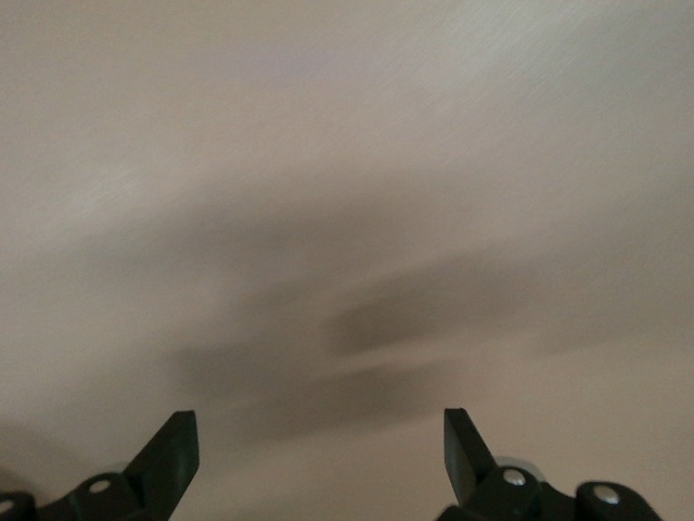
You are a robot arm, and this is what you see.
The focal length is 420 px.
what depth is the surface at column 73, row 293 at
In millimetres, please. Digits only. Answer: 209
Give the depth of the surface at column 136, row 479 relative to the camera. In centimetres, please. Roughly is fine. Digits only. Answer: 11
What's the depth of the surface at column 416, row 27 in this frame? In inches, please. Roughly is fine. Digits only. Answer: 6
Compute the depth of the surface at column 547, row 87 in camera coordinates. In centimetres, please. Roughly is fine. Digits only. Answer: 17
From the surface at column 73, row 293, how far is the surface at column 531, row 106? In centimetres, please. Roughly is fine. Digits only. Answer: 23
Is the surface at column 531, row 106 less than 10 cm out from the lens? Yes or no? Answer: no
